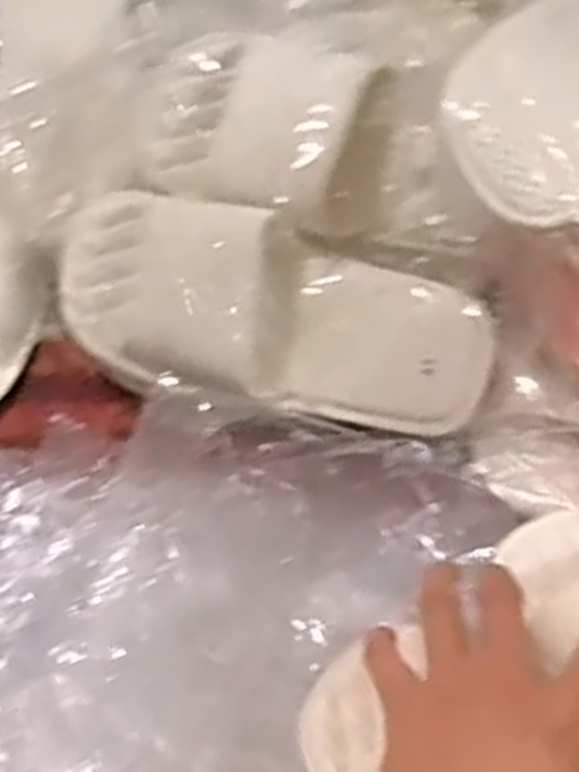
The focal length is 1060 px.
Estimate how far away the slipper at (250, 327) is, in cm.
56.8
